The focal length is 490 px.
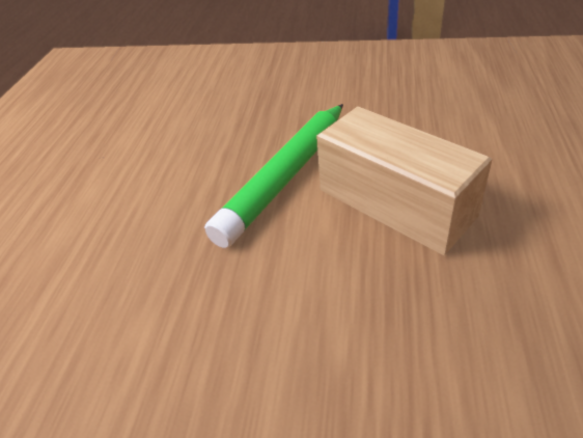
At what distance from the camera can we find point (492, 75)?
314 millimetres

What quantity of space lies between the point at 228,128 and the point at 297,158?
67 mm

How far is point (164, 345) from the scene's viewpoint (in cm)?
19.3

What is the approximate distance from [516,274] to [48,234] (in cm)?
21.8

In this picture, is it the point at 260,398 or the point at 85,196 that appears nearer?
the point at 260,398

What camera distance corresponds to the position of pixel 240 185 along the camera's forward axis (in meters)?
0.257

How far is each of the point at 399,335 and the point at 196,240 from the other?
0.103 metres

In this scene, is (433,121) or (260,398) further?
(433,121)

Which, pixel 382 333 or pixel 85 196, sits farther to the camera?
pixel 85 196

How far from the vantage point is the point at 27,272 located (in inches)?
8.91

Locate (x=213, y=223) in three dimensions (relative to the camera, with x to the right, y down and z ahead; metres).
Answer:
(-0.035, 0.002, 0.217)

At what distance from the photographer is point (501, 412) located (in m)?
0.164

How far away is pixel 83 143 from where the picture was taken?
0.979 feet

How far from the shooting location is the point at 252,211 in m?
0.227

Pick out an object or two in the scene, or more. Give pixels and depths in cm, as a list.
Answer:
- marker (269, 181): 23.6 cm
- block (403, 176): 20.0 cm

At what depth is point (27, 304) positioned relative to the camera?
213 mm

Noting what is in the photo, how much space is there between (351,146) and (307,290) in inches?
2.55

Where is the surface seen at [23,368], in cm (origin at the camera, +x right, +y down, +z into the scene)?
(-10.3, 5.8, 19.1)
